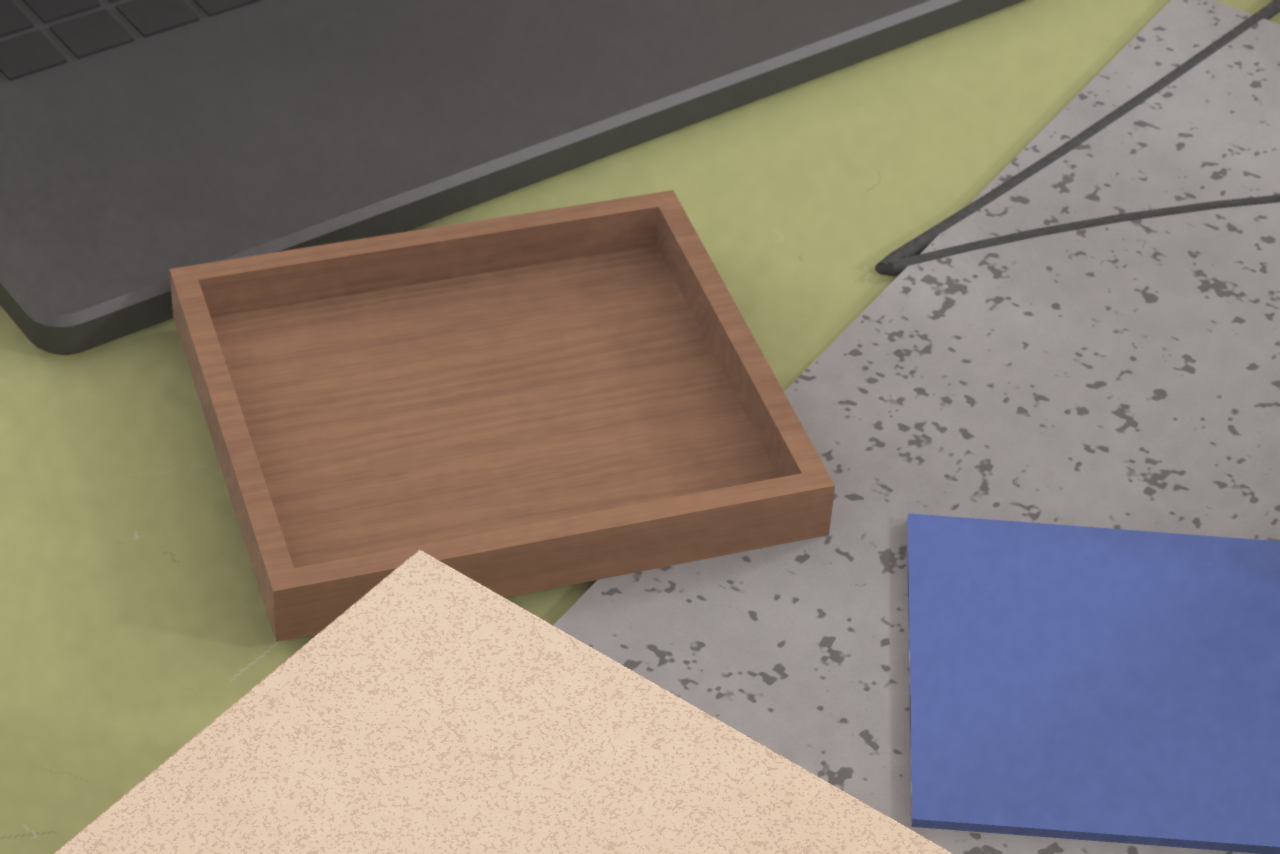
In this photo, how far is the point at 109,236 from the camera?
67.7 cm

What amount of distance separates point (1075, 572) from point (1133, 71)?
0.200 metres

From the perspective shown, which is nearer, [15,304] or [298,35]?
[15,304]

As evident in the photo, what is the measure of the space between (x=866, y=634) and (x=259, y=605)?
0.128 m

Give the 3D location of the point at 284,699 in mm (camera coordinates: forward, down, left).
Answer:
(495, 47, 62)

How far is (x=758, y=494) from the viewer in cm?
61.1

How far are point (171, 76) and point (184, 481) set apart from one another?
0.141m

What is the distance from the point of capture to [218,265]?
66.1 cm

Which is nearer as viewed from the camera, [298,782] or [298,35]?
[298,782]

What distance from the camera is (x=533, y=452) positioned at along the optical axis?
635mm

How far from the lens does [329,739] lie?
489mm

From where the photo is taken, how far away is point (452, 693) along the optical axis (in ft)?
1.634

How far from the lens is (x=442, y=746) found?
48.9 cm

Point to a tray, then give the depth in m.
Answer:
(492, 406), 0.646 m

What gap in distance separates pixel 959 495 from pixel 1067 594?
3.9cm

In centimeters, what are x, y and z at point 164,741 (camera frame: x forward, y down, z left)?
(57.4, 6.3, 9.5)

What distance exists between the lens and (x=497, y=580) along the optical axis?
60.0 cm

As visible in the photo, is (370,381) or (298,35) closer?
(370,381)
